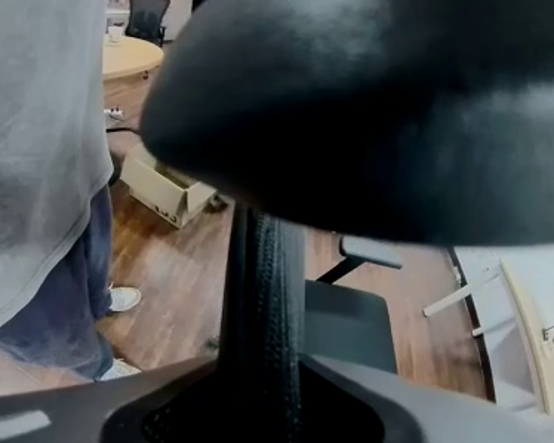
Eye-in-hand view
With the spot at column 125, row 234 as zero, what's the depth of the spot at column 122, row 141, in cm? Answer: 43.3 cm
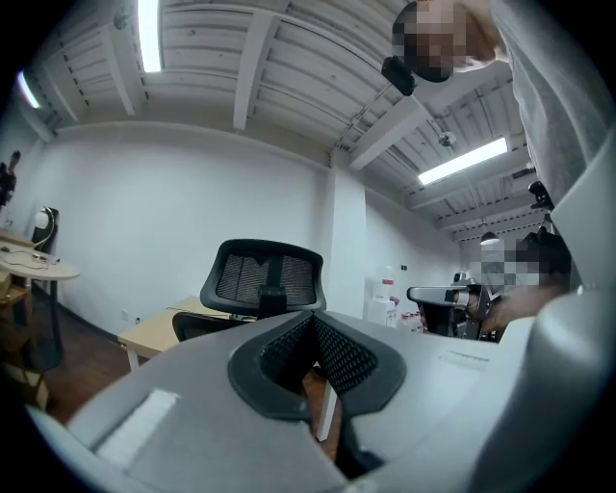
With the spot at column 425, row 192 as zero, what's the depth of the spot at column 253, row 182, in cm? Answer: -97.2 cm
